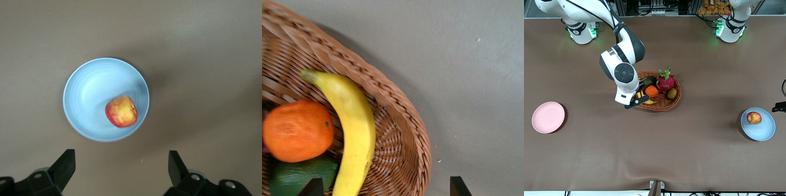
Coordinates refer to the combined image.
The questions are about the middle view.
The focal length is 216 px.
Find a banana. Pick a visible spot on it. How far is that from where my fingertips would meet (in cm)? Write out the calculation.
Where the fingertips would meet: at (386, 181), depth ≈ 16.4 cm
Banana: at (352, 135), depth ≈ 24.9 cm
Ahead = object depth - fingertip depth = 24.9 - 16.4 = 8.5 cm
Right of the fingertips ≈ -4.5 cm
Down from the fingertips ≈ -2.2 cm
Total distance = √(ahead² + right² + down²) = √(8.5² + (-4.5)² + (-2.2)²) = 9.9 cm
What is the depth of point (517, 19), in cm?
26.0
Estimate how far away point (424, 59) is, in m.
0.275
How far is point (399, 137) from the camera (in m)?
0.296
